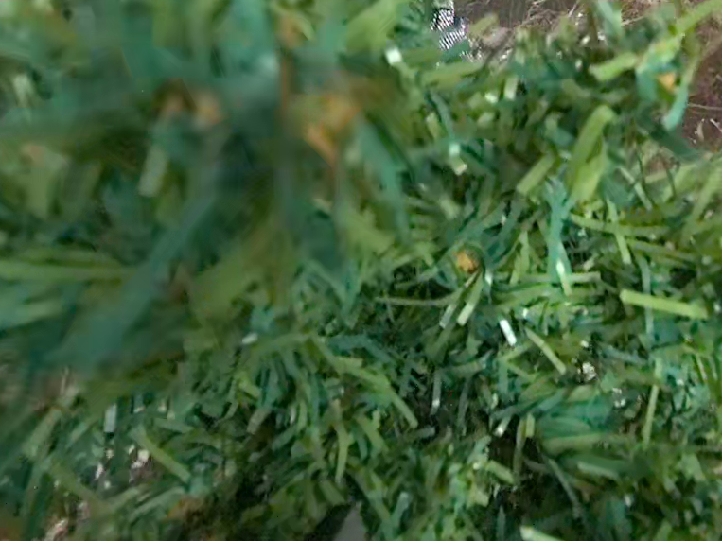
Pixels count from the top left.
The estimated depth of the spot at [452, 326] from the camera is 13.0 centimetres.
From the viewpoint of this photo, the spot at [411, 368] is 13.6 centimetres away.
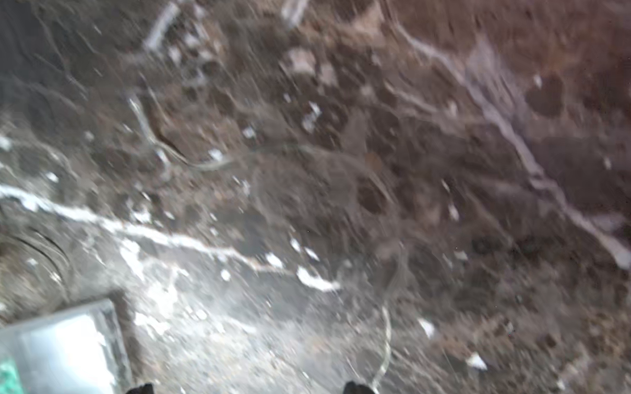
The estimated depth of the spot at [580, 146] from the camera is 18.7 centimetres.
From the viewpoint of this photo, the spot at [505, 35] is 18.2 centimetres away.
